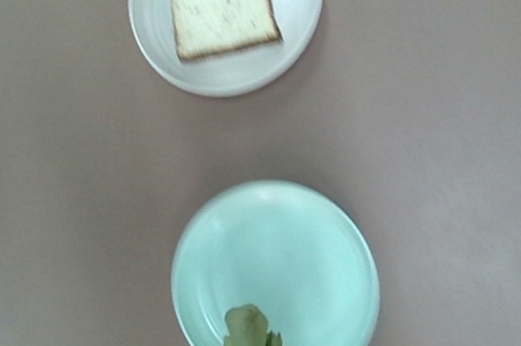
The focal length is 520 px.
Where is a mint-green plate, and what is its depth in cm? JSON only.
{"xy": [324, 258], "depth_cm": 49.5}
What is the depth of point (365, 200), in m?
0.499
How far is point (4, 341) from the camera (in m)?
0.569
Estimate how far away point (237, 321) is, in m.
0.164
